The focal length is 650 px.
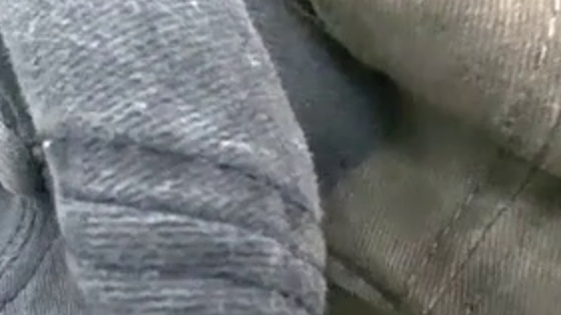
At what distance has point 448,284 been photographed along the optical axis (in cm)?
10.6

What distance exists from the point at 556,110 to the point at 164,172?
0.052 m

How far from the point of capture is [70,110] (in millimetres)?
70

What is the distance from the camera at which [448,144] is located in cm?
10.6

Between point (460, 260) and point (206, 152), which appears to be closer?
point (206, 152)

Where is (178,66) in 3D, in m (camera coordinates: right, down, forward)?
(-0.012, -0.010, 0.072)

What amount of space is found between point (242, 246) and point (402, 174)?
46 mm

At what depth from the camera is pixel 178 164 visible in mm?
70

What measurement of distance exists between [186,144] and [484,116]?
45 mm

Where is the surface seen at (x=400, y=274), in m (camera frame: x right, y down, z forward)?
(0.019, 0.019, 0.108)

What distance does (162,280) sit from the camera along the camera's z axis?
6.8cm

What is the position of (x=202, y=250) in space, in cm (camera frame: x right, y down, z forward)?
(-0.9, 1.0, 6.9)

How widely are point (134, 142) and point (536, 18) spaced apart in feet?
0.177

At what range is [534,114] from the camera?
90 mm

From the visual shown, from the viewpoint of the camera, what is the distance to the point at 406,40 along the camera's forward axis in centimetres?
9.2

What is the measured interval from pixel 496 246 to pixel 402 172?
0.018 m

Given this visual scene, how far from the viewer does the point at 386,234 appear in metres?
0.109

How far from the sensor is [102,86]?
70 mm
